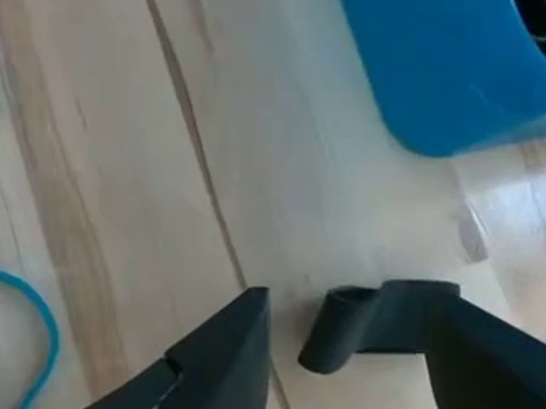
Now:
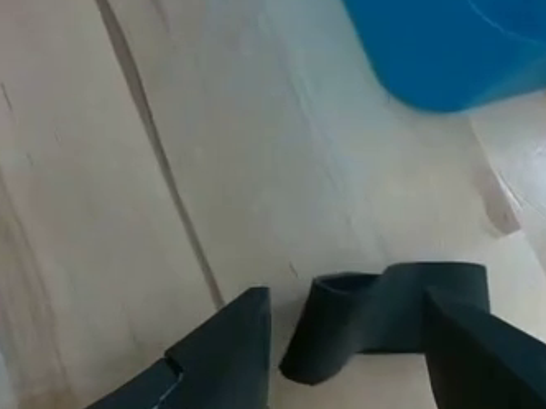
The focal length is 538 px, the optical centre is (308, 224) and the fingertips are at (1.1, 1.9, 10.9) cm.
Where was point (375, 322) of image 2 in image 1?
[372, 327]
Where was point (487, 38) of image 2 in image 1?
[482, 110]
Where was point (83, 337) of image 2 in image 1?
[138, 323]
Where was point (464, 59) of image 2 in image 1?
[461, 122]
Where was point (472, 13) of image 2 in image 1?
[472, 90]
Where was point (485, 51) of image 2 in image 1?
[474, 117]
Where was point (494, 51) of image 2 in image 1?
[480, 118]
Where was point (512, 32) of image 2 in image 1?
[497, 108]
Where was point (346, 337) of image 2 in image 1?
[350, 338]
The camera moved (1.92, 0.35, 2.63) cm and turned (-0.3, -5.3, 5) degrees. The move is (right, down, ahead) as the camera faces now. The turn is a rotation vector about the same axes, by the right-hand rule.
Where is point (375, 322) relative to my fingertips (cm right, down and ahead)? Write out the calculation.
Match in image 1: (372, 327)
Lens distortion: small
Without the rotation = (372, 327) rotated by (0.3, 5.3, -5) degrees = (432, 317)
Disparity in x = 432 − 375 = 57 px
Pixels from centre = 432 − 308 = 124 px
Depth = (focal length × move right − pixels from centre × move ahead) / disparity = (538 × 1.92 − 124 × 2.63) / 57 = (1032.96 − 326.12) / 57 = 706.84 / 57 = 12.4 cm
Right of the camera = (x − centre x) × depth / focal length = (375 − 308) × 12.4 / 538 = 1.5 cm
Down from the camera = (y − centre y) × depth / focal length = (322 − 224) × 12.4 / 538 = 2.3 cm
From the fingertips = (right, down, depth) − fingertips = (1.5, 2.3, 12.4) − (1.1, 1.9, 10.9) = (0.4, 0.4, 1.5) cm
Is that point where the fingertips would close? maybe
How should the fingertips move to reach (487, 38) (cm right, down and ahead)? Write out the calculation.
Match in image 1: (482, 110)
Lens distortion: small
Without the rotation = (482, 110) rotated by (0.3, 5.3, -5) degrees = (528, 86)
Disparity in y = 86 − 38 = 48 px
Pixels from centre = 86 − 224 = -138 px
Depth = (focal length × move down − pixels from centre × move ahead) / disparity = (538 × 0.35 − (-138) × 2.63) / 48 = (188.3 − (-362.94)) / 48 = 551.24 / 48 = 11.5 cm
Right of the camera = (x − centre x) × depth / focal length = (487 − 308) × 11.5 / 538 = 3.8 cm
Down from the camera = (y − centre y) × depth / focal length = (38 − 224) × 11.5 / 538 = -4.0 cm
From the fingertips = (right, down, depth) − fingertips = (3.8, -4.0, 11.5) − (1.1, 1.9, 10.9) = (2.7, -5.9, 0.6) cm
Is that point where the fingertips would close? no
